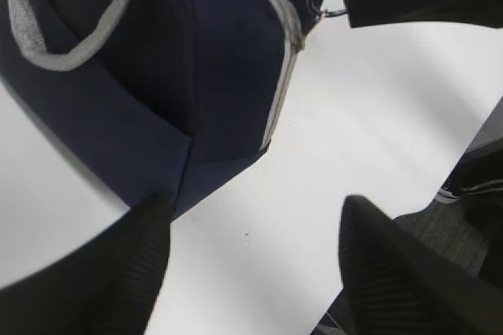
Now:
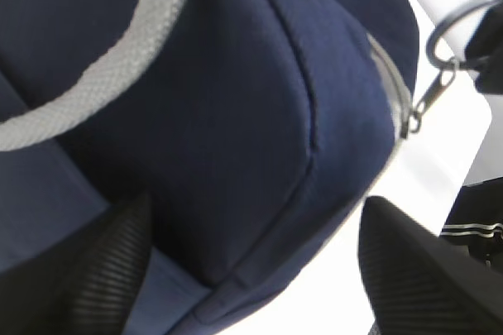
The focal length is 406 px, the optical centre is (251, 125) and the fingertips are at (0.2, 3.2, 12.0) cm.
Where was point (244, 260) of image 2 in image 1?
[198, 110]
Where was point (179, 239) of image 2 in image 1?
[175, 110]
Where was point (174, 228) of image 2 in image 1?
[171, 104]
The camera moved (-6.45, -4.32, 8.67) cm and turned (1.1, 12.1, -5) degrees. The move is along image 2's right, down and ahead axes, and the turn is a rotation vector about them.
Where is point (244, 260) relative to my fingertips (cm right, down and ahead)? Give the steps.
In image 1: (198, 110)
Lens distortion: small
With the camera's turn undone = (198, 110) rotated by (-1.1, -12.1, 5) degrees = (108, 109)
Shift in y = 109 − 260 = -151 px
Pixels from centre = 109 − 125 = -16 px
Depth = (focal length × move down − pixels from centre × move ahead) ÷ shift = (406 × (-4.32) − (-16) × 8.67) ÷ (-151) = (-1753.92 − (-138.72)) ÷ (-151) = -1615.2 ÷ (-151) = 10.7 cm
Right of the camera = (x − centre x) × depth ÷ focal length = (244 − 251) × 10.7 ÷ 406 = -0.2 cm
Down from the camera = (y − centre y) × depth ÷ focal length = (260 − 125) × 10.7 ÷ 406 = 3.6 cm
Offset = (right, down, depth) − fingertips = (-0.2, 3.6, 10.7) − (0.2, 3.2, 12.0) = (-0.4, 0.4, -1.3) cm
Between the fingers? yes
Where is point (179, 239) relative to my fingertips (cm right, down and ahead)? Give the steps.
In image 1: (175, 110)
Lens distortion: small
With the camera's turn undone = (175, 110) rotated by (-1.1, -12.1, 5) degrees = (83, 106)
Shift in y = 106 − 239 = -133 px
Pixels from centre = 106 − 125 = -19 px
Depth = (focal length × move down − pixels from centre × move ahead) ÷ shift = (406 × (-4.32) − (-19) × 8.67) ÷ (-133) = (-1753.92 − (-164.73)) ÷ (-133) = -1589.19 ÷ (-133) = 11.9 cm
Right of the camera = (x − centre x) × depth ÷ focal length = (179 − 251) × 11.9 ÷ 406 = -2.1 cm
Down from the camera = (y − centre y) × depth ÷ focal length = (239 − 125) × 11.9 ÷ 406 = 3.3 cm
Offset = (right, down, depth) − fingertips = (-2.1, 3.3, 11.9) − (0.2, 3.2, 12.0) = (-2.3, 0.1, -0.1) cm
Between the fingers? maybe
